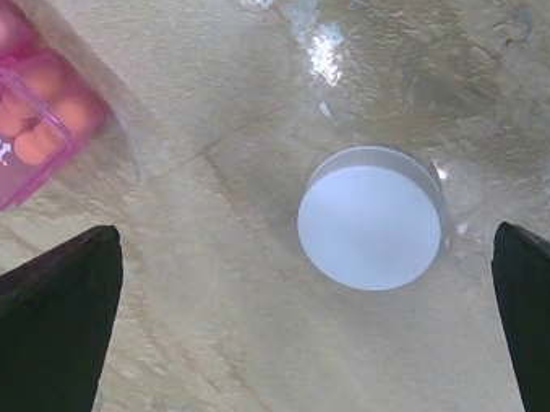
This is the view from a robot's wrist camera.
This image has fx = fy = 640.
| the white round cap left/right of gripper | Right |
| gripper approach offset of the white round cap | 0.6 inches |
